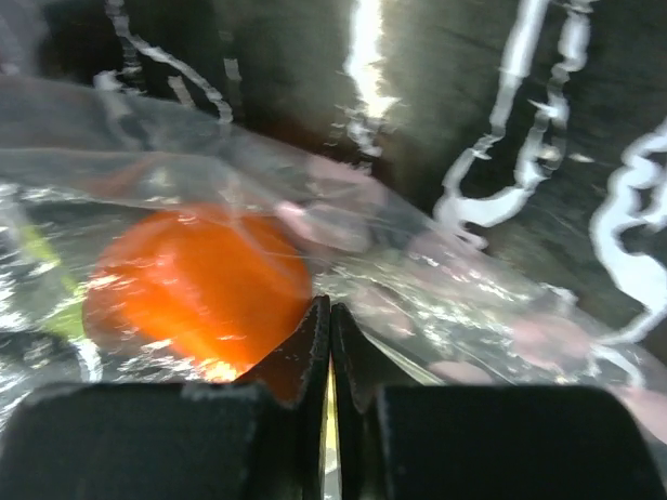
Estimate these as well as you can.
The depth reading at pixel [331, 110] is 11.9 centimeters.
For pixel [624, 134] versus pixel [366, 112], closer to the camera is pixel [624, 134].
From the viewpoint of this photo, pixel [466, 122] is 10.4 centimeters away.
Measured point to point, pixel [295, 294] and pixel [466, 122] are 8.1 centimeters apart.
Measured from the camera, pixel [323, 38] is 10.7 centimeters away.
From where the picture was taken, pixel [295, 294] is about 15.1 centimeters away.
